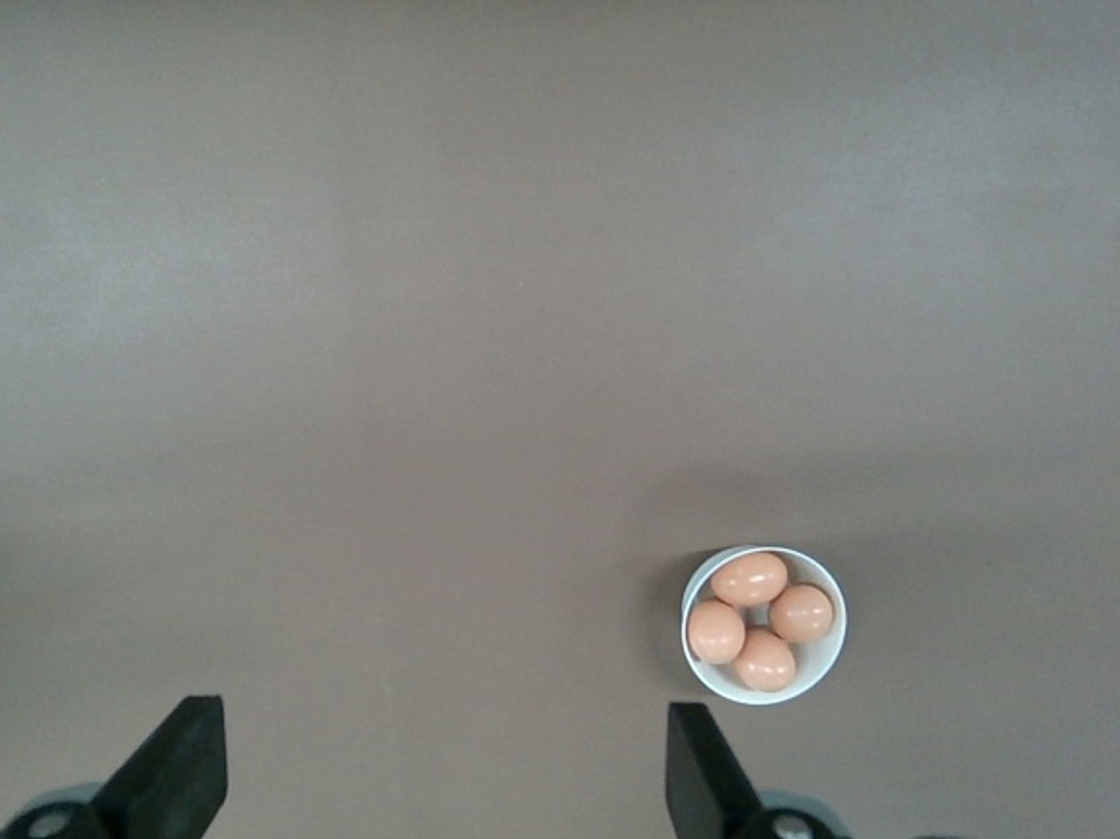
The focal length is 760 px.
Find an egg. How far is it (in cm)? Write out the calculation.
Position in the image: (715, 625)
Edge pixels: (716, 600), (716, 662)
Size in the image = 662 - 600 = 62 px
Actual size ≈ 4.3 cm
Distance from the camera = focal length · actual size / size in the image = 760 · 4.3 / 62 = 52.7 cm
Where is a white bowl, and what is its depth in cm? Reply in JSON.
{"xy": [815, 658], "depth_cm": 54.3}
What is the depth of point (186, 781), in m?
0.131
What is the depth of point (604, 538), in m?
0.568
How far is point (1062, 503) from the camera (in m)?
0.568
